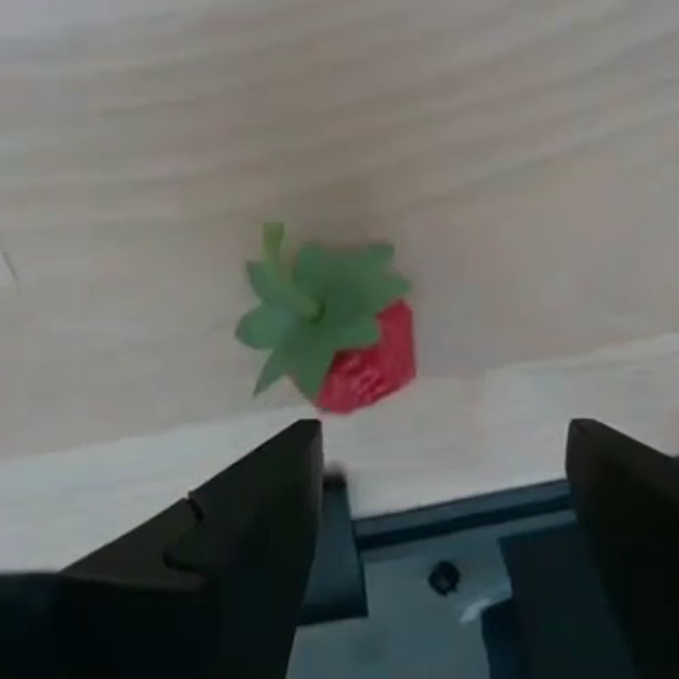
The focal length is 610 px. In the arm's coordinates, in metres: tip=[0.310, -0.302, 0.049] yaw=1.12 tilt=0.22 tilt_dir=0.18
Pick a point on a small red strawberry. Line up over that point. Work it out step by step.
Small red strawberry: pixel (329, 321)
Where the gripper would land: (423, 363)
Gap right in the image ≈ -0.020 m
Gap up in the image ≈ 0.013 m
Image right, in the arm's axes = (cos(yaw), sin(yaw)) = (cos(1.12), sin(1.12)) = (0.436, 0.900)
Image up, in the arm's axes = (-sin(yaw), cos(yaw)) = (-0.900, 0.436)
Move = gap right × image right + gap up × image up = -0.020 × (0.436, 0.900) + 0.013 × (-0.900, 0.436) = (-0.020, -0.012) m
Target = tip + move = (0.310, -0.302) + (-0.020, -0.012) = (0.290, -0.314) m
Length of the move = √((-0.020)² + (-0.012)²) = 0.023 m
Lined up already (within 0.02 m)? 0.023 ≥ 0.02, so no
